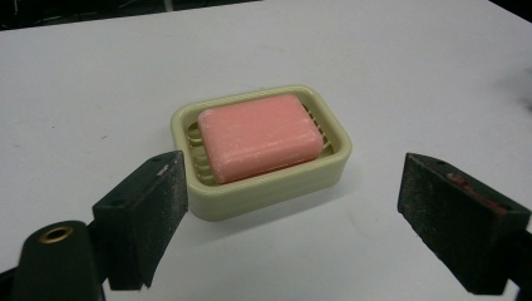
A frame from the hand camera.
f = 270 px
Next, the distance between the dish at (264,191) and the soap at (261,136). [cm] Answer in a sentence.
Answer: It comes to 3.6cm.
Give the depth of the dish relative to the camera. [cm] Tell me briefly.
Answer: Close to 18.0cm.
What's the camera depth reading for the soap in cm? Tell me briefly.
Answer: 17.8cm or so.
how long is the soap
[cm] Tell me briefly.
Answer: Probably 7.5cm.
